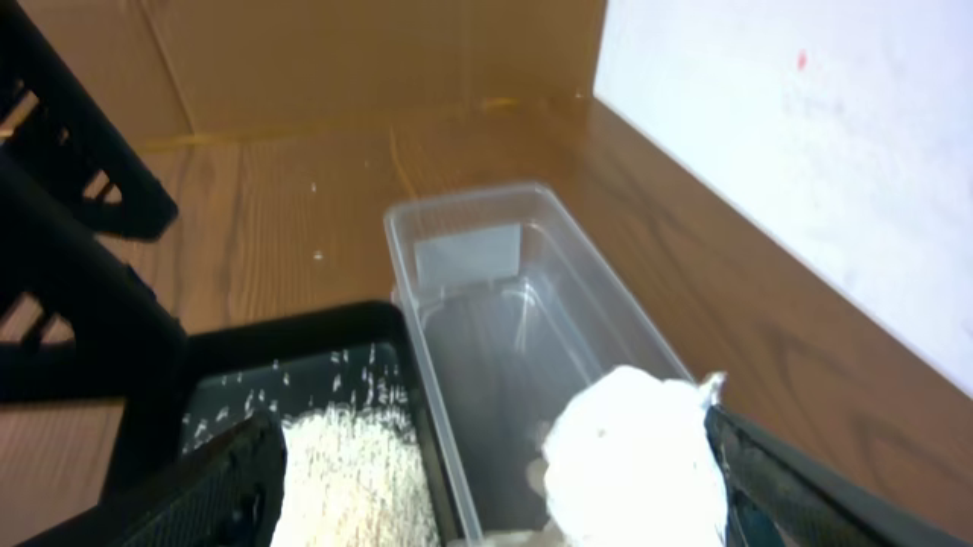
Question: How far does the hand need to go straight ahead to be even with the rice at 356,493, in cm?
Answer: around 15.0 centimetres

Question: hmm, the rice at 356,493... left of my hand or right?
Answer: left

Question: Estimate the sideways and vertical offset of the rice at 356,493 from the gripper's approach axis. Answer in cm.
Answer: left by 8.0 centimetres, down by 18.4 centimetres

